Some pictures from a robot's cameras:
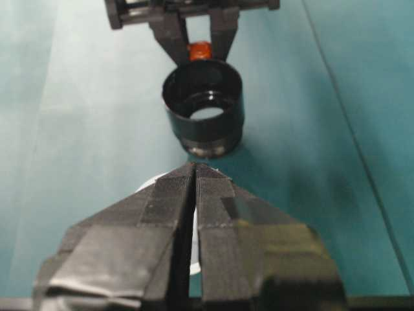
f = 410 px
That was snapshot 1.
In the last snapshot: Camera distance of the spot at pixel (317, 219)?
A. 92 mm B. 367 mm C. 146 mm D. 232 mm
B

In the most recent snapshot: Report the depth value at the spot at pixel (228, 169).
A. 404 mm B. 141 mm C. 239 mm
A

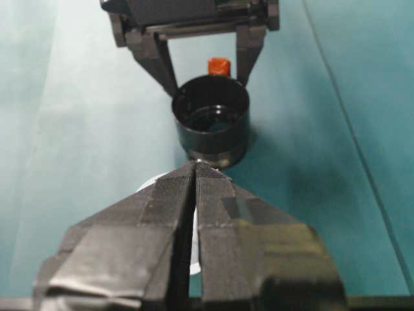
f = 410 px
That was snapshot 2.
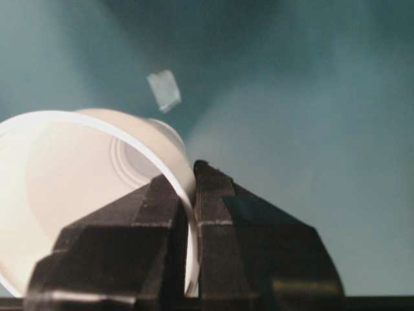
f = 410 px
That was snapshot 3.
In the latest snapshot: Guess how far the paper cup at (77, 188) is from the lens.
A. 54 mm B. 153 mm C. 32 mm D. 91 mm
B

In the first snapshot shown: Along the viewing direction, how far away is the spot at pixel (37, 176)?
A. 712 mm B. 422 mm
B

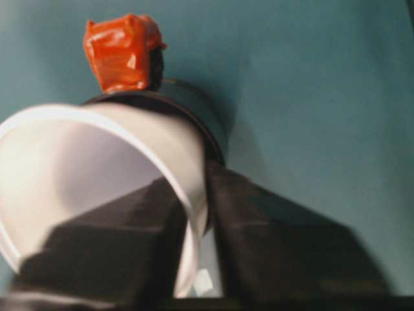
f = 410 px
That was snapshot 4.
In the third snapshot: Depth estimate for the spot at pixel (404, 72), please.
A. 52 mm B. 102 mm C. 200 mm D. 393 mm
C

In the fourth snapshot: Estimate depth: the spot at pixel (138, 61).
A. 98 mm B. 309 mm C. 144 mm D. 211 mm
C

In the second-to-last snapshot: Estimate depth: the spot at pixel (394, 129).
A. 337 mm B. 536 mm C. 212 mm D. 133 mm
C

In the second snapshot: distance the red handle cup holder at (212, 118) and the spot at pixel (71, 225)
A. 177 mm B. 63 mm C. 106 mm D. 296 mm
A

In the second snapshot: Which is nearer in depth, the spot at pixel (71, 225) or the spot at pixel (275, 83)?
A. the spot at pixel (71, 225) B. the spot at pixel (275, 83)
A

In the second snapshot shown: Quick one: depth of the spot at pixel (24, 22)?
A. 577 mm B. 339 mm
A

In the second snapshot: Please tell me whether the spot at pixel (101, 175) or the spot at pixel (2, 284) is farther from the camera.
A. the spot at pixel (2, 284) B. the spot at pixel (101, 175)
B

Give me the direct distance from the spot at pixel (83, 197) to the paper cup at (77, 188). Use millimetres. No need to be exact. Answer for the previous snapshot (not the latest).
4 mm

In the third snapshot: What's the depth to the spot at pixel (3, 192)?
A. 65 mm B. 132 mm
B

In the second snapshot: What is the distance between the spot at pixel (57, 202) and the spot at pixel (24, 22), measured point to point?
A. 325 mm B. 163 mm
A

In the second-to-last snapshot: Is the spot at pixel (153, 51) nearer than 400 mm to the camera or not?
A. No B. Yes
B

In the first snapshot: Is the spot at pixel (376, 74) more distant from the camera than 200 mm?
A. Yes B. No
A

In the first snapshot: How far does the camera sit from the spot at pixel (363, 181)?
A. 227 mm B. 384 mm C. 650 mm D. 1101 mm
B

